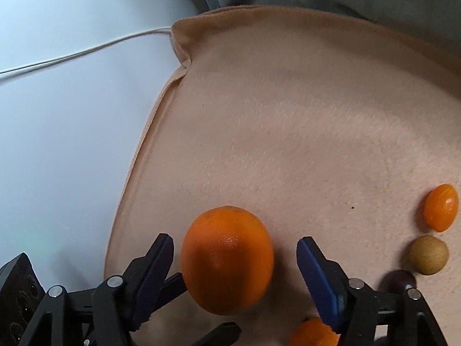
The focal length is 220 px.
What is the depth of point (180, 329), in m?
0.195
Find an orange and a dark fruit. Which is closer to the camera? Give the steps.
Orange: pixel (227, 265), depth ≈ 11.8 cm
Dark fruit: pixel (400, 279), depth ≈ 9.4 cm
Compare the depths: 9.4 < 11.8
Answer: dark fruit
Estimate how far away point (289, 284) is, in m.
0.145
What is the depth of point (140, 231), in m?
0.236
